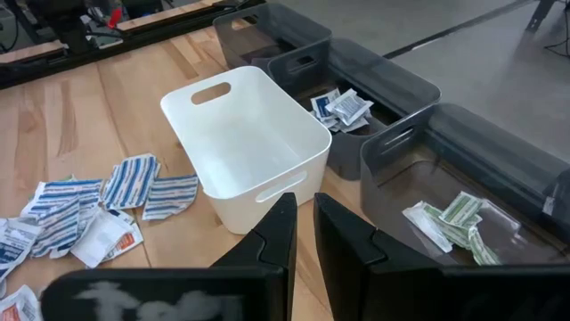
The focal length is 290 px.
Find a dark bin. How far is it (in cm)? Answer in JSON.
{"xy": [443, 154], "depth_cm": 35.0}
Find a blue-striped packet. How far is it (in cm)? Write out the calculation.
Pixel: (173, 190)
Endpoints: (147, 199), (195, 195)
Apparent span = √((195 − 147)² + (199 − 195)²) = 48 px
Actual span ≈ 5.8 cm
Distance = focal length × actual span / apparent span = 290 × 5.8 / 48 = 35.0 cm
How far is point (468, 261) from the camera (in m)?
0.267
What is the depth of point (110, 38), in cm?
63.6
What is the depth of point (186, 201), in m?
0.345
